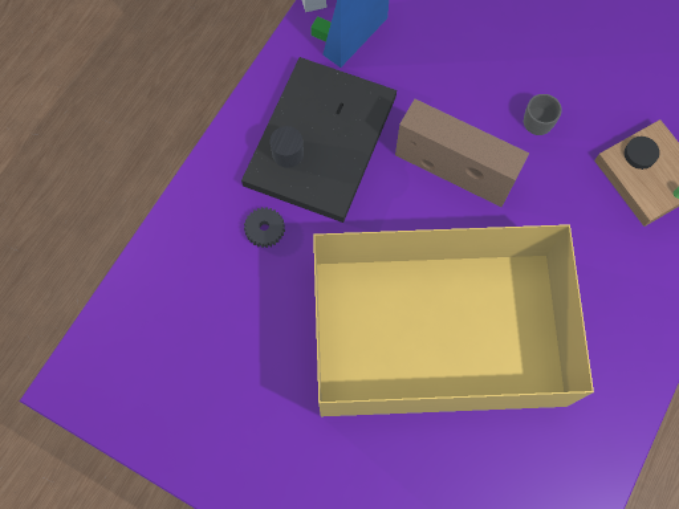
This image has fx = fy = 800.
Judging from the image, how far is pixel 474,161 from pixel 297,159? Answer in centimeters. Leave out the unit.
24.7

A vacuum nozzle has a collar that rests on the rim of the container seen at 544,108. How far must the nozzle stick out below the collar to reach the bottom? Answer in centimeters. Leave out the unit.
3.3

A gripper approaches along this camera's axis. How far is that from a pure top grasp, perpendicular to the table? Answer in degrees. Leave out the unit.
19

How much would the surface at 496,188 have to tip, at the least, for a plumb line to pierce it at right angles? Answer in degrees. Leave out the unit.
90

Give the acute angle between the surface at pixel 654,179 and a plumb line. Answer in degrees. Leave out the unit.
90

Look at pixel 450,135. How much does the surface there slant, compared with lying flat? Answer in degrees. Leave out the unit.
0

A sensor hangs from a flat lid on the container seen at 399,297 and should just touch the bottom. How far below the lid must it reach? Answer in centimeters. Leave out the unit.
11.7

